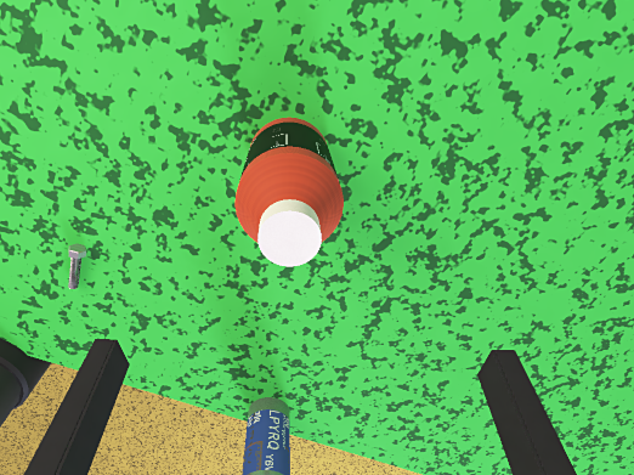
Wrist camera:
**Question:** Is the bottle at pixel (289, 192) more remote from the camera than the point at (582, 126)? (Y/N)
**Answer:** N.

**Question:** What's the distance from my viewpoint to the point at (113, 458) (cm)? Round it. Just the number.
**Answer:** 142

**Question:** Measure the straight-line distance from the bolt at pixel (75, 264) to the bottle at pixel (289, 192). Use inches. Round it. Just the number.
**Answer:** 9

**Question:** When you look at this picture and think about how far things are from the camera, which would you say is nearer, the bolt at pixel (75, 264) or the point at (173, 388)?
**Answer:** bolt at pixel (75, 264)

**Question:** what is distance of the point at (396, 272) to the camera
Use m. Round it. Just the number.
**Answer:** 0.35

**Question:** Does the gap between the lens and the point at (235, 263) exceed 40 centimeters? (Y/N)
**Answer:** N.

